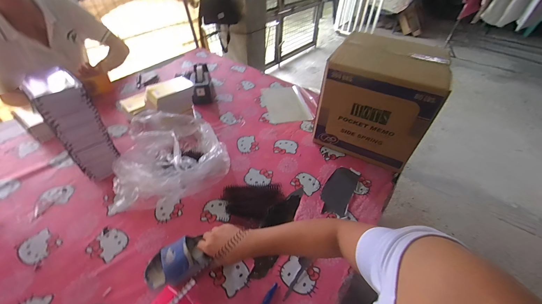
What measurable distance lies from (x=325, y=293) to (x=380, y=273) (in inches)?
12.12

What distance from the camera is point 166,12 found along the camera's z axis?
5.776ft

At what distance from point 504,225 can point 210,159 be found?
77.94 inches

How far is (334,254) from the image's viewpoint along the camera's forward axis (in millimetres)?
437

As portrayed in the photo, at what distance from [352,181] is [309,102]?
17.38 inches

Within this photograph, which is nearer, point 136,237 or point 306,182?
point 136,237

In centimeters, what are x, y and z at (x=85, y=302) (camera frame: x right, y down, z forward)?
(-37.2, 30.2, 47.9)

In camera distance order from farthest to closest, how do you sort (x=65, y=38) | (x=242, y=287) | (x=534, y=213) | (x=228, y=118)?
(x=534, y=213) > (x=65, y=38) > (x=228, y=118) > (x=242, y=287)

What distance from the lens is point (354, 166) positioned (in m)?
0.76

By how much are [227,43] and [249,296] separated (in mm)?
2117

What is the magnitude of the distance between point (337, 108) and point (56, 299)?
79.5 centimetres

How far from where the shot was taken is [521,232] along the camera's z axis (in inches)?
60.02

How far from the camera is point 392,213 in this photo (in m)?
1.62

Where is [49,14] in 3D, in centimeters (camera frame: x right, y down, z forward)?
(-90.5, -56.0, 97.4)

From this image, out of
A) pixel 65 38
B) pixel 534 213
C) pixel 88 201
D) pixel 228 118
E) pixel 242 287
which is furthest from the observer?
pixel 534 213

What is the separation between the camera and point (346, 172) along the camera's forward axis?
0.75 meters

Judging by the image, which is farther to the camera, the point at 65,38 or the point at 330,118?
the point at 65,38

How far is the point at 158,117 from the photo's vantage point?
0.74 metres

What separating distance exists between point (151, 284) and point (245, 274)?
7.41 inches

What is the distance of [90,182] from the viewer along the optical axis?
687 millimetres

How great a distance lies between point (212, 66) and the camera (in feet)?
4.07

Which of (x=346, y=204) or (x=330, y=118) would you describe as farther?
(x=330, y=118)

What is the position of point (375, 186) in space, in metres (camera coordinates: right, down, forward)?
(0.310, 0.103, 0.711)
